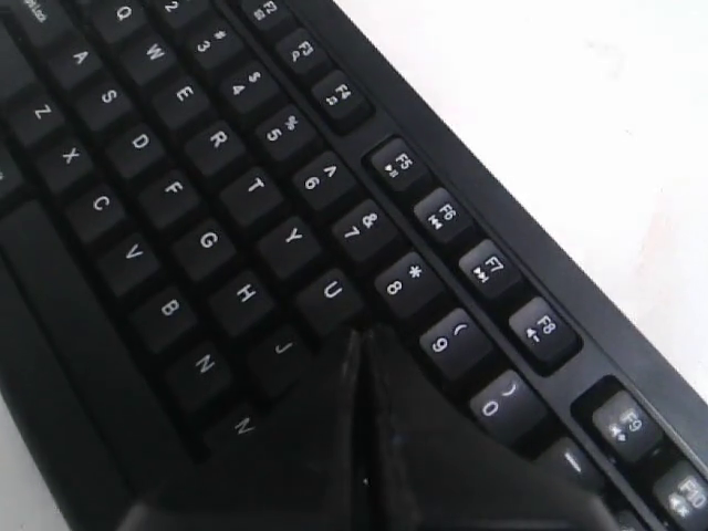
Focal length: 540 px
**Ranking the point at (479, 437) and the point at (115, 196) by distance from the camera, which comes out farther?**
Farther: the point at (115, 196)

**How far back from the lens is the point at (357, 290)?**
About 14.3 cm from the camera.

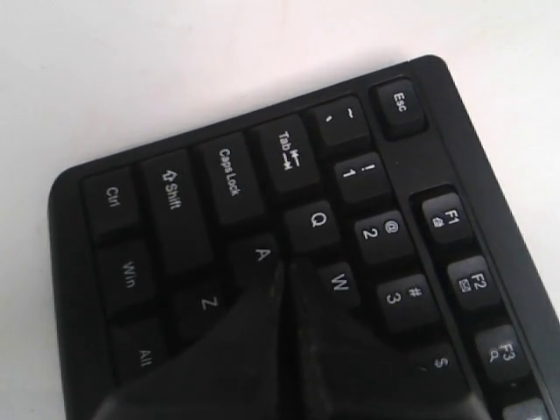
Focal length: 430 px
**Ranking the point at (90, 160) and the point at (140, 59) by distance from the camera, which comes out farther?**
Farther: the point at (140, 59)

**How far back from the lens is the point at (398, 235)?**
About 12.5 cm from the camera.

